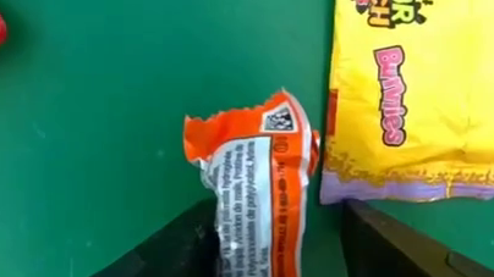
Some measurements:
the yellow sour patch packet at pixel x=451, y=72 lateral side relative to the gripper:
Right.
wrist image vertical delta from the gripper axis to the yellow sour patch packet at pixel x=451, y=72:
Up 1.6 in.
